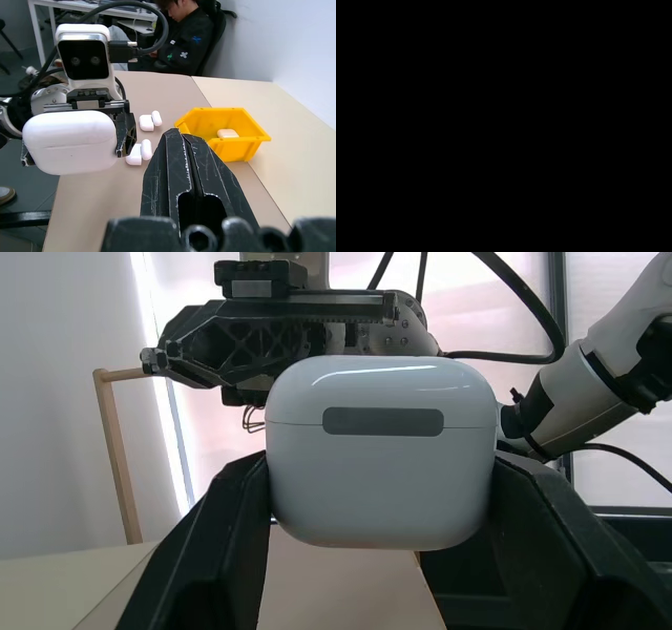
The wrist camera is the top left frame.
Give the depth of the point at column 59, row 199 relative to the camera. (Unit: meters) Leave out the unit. 0.321
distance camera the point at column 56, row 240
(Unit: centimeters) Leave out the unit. 27.8
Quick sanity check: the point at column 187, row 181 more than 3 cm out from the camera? yep
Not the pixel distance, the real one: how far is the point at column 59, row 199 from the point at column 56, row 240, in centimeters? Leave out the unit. 6.2
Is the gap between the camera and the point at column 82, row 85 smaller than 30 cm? yep
